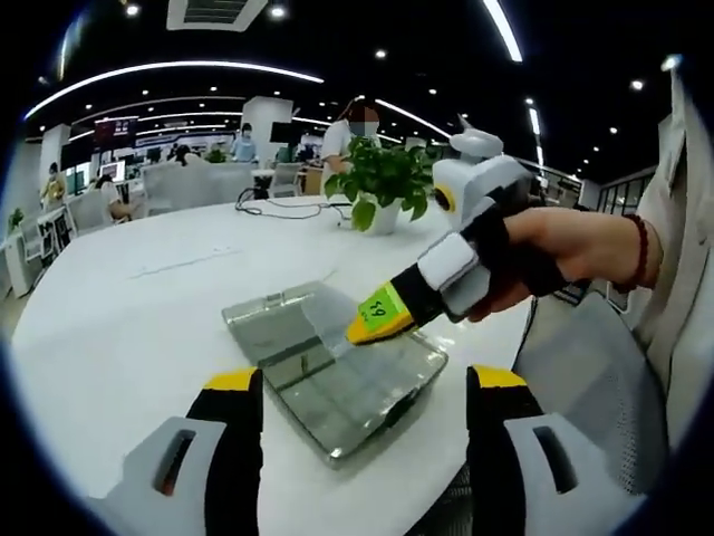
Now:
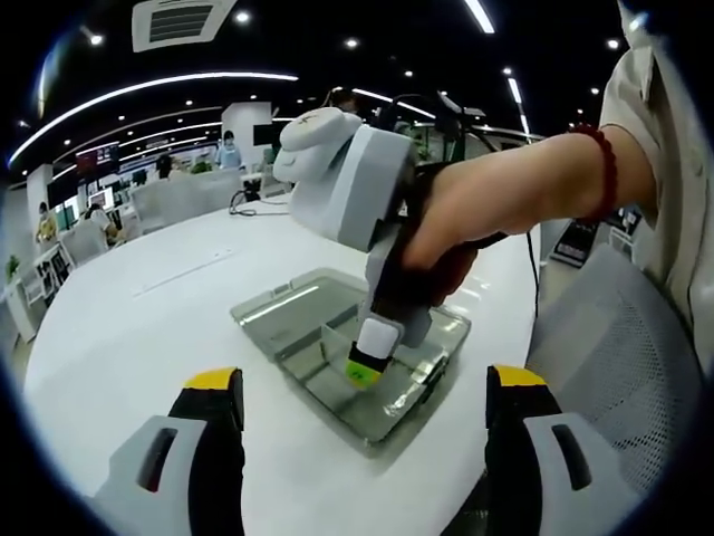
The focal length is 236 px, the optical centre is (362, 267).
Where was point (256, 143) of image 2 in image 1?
[272, 140]
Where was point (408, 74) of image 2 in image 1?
[432, 92]
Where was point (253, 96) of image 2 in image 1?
[277, 92]
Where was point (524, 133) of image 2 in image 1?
[538, 164]
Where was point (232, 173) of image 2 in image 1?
[244, 167]
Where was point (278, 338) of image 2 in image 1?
[263, 346]
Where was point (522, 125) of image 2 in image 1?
[537, 157]
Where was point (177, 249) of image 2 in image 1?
[180, 237]
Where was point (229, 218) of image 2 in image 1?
[234, 213]
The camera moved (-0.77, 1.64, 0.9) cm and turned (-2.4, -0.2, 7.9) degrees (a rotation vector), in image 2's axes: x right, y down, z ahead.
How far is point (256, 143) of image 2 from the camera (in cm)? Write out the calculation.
Match in image 1: (272, 140)
Lens distortion: too large to triangulate
Estimated depth ≈ 316.9 cm
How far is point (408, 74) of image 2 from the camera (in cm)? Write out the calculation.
Match in image 1: (432, 92)
Lens distortion: too large to triangulate
Estimated depth ≈ 343.7 cm
